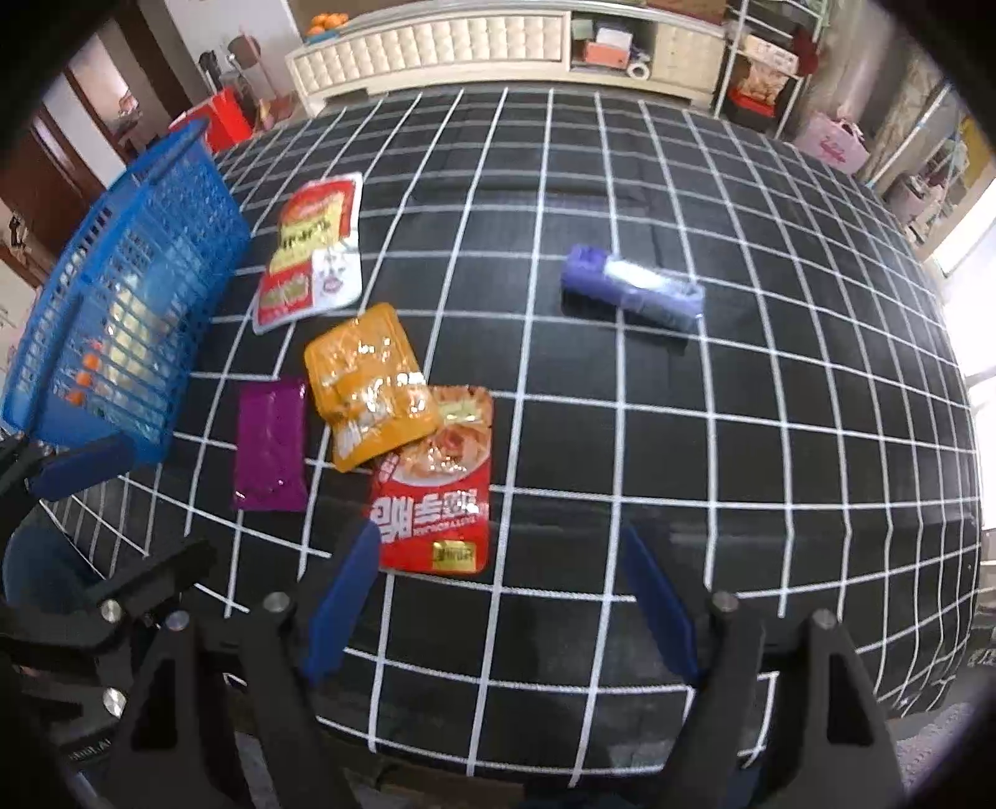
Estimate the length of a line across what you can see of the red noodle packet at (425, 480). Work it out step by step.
Actual size ≈ 5.7 cm
Edge pixels: (373, 479), (490, 482)
Size in pixels = sqrt((490 - 373)^2 + (482 - 479)^2) = 117 px
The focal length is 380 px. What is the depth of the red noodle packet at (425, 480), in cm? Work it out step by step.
Depth = focal length * actual size / size in pixels = 380 * 5.7 / 117 = 18.5 cm
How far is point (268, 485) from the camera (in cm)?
18.0
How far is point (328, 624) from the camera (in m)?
0.071
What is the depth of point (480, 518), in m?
0.173
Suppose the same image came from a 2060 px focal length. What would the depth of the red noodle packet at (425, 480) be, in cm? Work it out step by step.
Depth = focal length * actual size / size in pixels = 2060 * 5.7 / 117 = 100.4 cm
